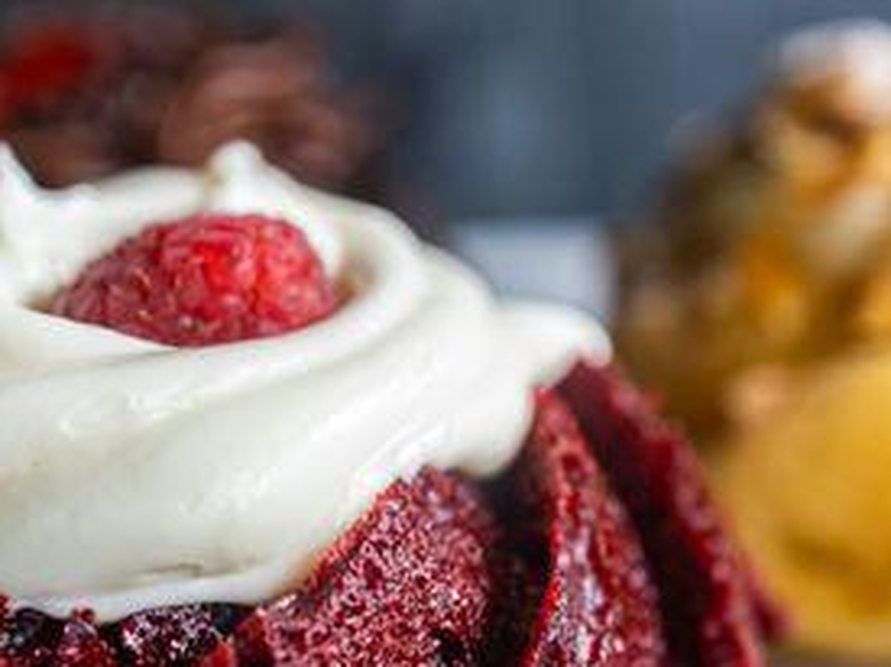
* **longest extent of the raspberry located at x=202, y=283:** 19 mm
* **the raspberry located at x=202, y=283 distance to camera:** 236 mm
